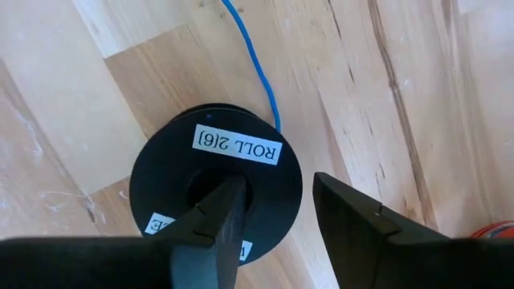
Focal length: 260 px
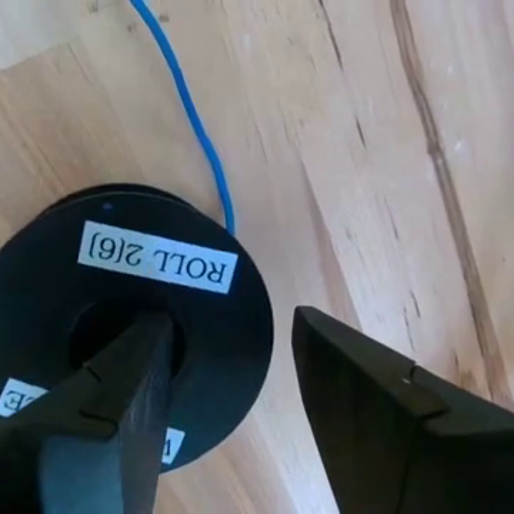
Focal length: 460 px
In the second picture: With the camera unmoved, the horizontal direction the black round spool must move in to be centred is right.
